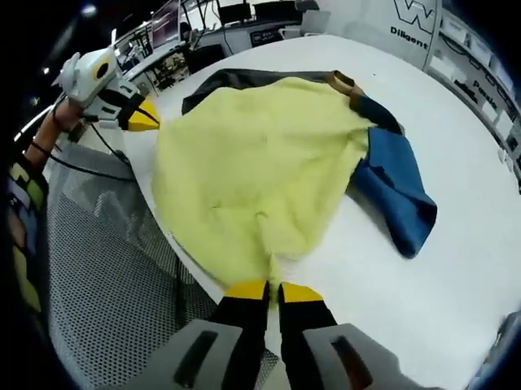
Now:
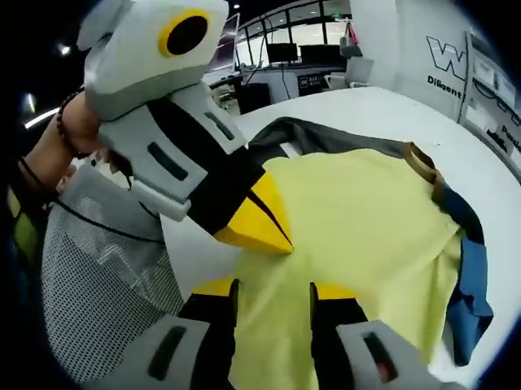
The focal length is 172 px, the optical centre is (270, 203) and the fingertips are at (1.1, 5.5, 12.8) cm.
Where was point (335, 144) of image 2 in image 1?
[261, 79]
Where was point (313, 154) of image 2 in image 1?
[242, 90]
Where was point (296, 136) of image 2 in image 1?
[231, 81]
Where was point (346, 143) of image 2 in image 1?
[272, 77]
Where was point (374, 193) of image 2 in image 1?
[289, 106]
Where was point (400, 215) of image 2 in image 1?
[312, 118]
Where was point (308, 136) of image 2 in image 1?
[240, 79]
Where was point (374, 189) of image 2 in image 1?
[290, 104]
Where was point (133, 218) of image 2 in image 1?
[111, 168]
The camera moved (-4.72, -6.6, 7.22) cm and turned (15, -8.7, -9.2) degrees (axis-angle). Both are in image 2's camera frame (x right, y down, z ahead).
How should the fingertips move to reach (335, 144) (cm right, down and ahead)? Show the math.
Same point in image 1: (261, 79)
Lens distortion: too large to triangulate
Depth ≈ 27.4 cm
Right of the camera ≈ 11.4 cm
Down from the camera ≈ -10.4 cm
From the fingertips = (right, down, depth) - fingertips = (11.4, -10.4, 27.4) - (1.1, 5.5, 12.8) = (10.3, -15.9, 14.6) cm
Is that point where the fingertips would close? no
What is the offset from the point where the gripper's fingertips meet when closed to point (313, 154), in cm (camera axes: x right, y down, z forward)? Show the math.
Same point in image 1: (242, 90)
Lens distortion: too large to triangulate
Depth ≈ 26.5 cm
Right of the camera ≈ 7.0 cm
Down from the camera ≈ -7.9 cm
From the fingertips = (right, down, depth) - fingertips = (7.0, -7.9, 26.5) - (1.1, 5.5, 12.8) = (5.9, -13.4, 13.7) cm
Is that point where the fingertips would close? no
